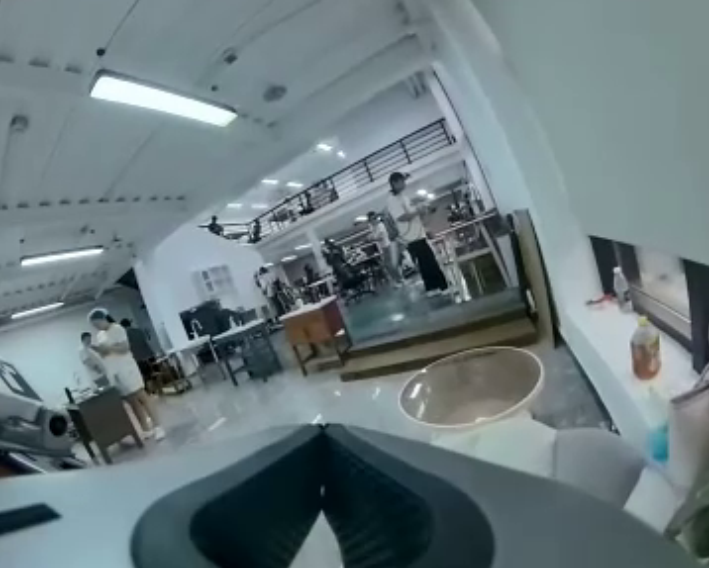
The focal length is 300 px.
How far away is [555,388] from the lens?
1581 mm

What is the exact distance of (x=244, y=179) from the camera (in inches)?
139.74

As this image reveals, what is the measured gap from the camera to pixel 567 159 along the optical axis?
123.9 cm

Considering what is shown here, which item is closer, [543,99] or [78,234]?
[543,99]

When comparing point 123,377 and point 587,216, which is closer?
point 587,216

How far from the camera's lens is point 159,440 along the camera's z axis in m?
2.707

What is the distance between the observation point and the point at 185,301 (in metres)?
4.149

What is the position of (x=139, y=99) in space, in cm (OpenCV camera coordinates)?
(-135.2, -118.9, 144.1)

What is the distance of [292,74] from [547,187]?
236.8 centimetres

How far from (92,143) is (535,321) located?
4217 mm

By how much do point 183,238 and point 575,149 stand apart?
4695 millimetres

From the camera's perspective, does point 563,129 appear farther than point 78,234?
No

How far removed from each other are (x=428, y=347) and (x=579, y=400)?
143.9 cm

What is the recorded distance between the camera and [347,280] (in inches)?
166.04

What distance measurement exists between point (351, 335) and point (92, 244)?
13.468 ft

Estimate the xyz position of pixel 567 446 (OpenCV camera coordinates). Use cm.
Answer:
(60.0, 44.9, 69.2)

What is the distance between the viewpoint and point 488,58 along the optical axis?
4.612ft

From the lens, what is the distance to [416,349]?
9.151 feet

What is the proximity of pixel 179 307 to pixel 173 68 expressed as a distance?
3431mm

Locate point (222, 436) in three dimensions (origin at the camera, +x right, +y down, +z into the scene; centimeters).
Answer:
(-121.5, 144.9, 247.4)

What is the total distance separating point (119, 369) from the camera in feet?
8.776

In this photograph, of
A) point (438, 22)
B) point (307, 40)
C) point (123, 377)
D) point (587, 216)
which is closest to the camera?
point (587, 216)

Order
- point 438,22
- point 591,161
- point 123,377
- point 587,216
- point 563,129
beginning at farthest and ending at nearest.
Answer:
1. point 123,377
2. point 438,22
3. point 587,216
4. point 563,129
5. point 591,161
